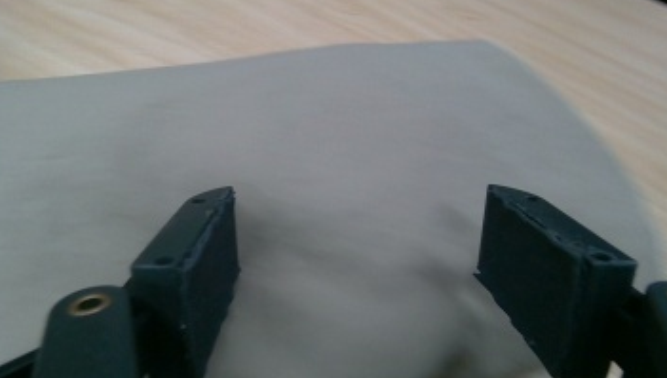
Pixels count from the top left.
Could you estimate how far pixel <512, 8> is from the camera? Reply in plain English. 308 millimeters or so.
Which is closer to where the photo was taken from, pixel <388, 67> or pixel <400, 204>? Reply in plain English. I'd say pixel <400, 204>.
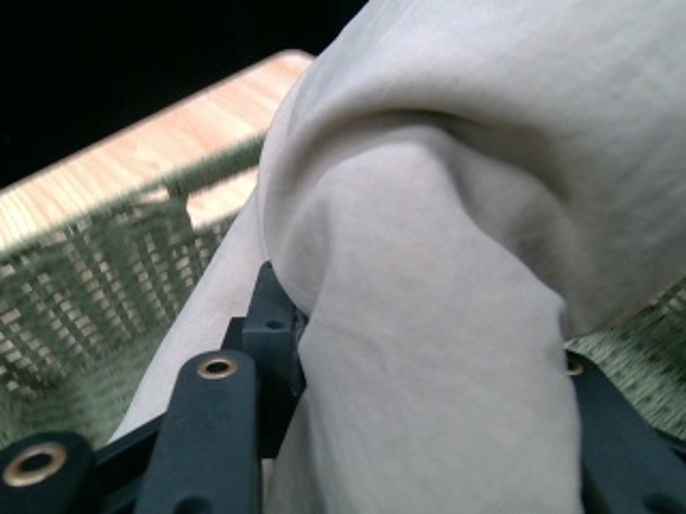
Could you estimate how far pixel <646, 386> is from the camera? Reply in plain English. 284 millimeters or so.
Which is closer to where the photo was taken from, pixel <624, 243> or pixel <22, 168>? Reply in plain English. I'd say pixel <624, 243>.
